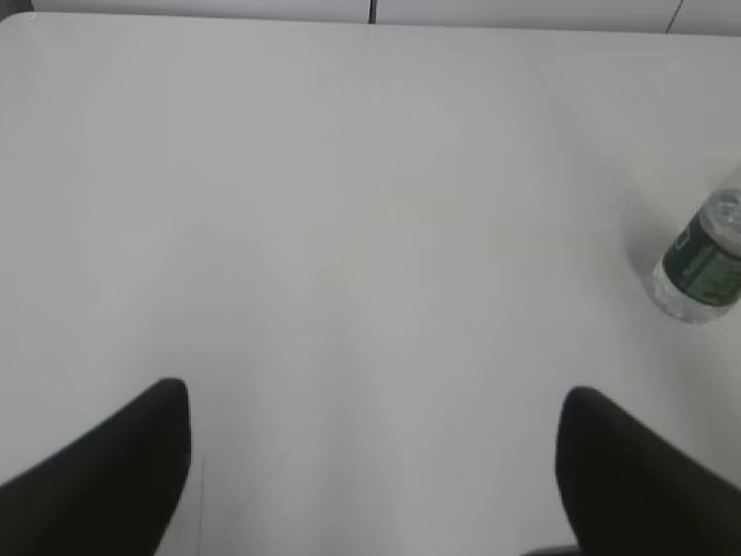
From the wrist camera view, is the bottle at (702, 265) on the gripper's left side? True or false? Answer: false
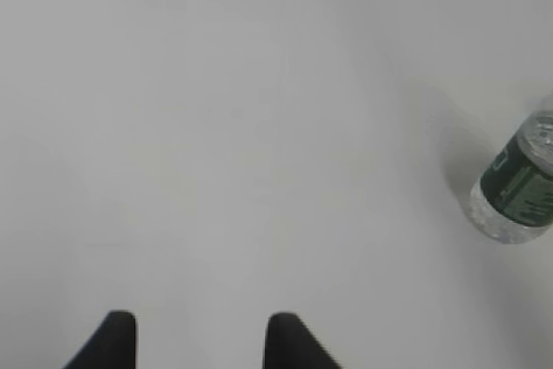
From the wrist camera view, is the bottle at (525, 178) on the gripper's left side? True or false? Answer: false
